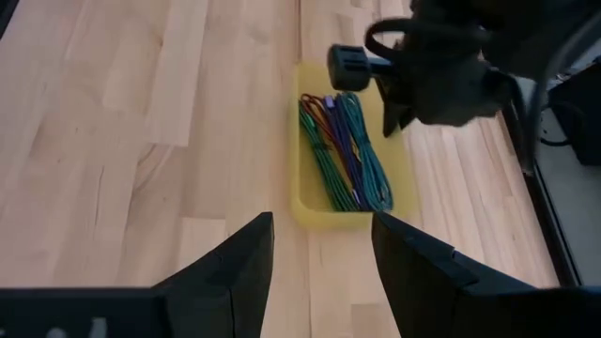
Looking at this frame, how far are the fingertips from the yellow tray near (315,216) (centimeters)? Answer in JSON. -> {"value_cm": 24.6}
